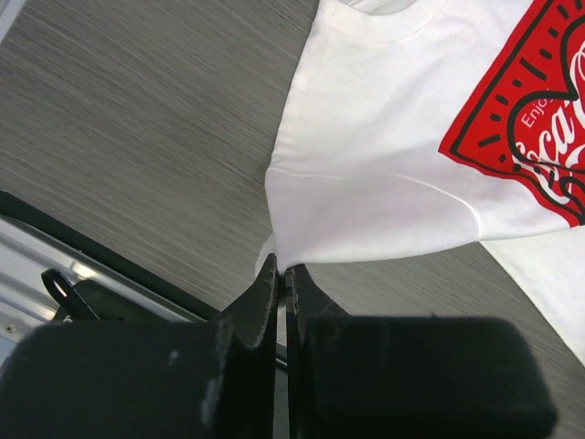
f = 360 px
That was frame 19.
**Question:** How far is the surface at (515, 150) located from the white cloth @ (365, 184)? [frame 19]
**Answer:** About 160 millimetres apart.

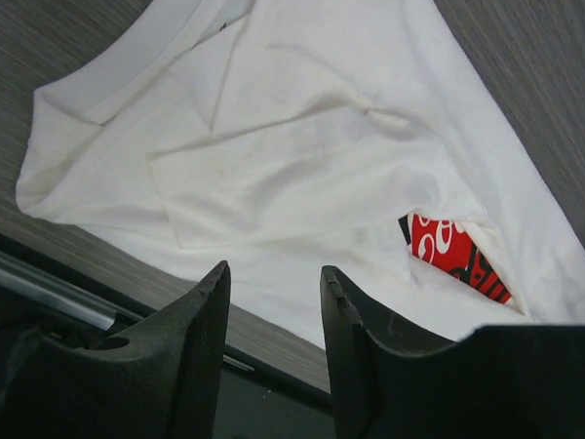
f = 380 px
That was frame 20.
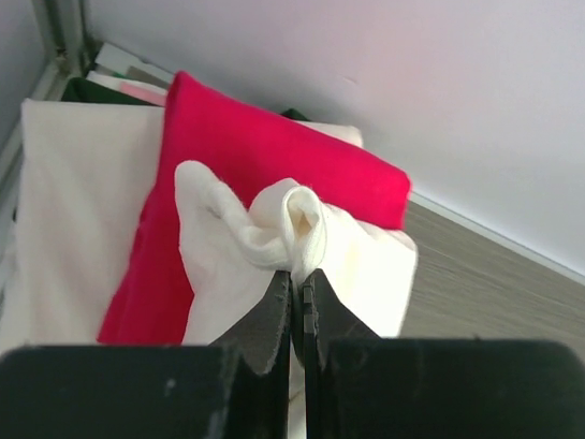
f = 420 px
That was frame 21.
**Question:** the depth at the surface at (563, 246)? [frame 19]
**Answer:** Close to 364 millimetres.

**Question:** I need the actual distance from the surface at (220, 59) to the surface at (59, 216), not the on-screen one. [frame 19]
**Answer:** About 194 millimetres.

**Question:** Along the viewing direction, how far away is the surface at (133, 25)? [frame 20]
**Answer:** It's 208 millimetres away.

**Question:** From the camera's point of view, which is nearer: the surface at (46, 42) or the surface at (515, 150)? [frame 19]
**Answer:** The surface at (46, 42) is closer.

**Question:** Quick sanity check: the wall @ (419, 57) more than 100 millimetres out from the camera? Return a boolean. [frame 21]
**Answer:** True

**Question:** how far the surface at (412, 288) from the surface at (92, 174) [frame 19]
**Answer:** It's about 313 millimetres.

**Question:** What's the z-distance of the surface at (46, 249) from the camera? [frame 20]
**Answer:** Estimated at 236 millimetres.

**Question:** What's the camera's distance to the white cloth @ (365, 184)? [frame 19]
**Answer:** It's 322 millimetres away.

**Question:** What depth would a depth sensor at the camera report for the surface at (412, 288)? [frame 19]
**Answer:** About 352 millimetres from the camera.

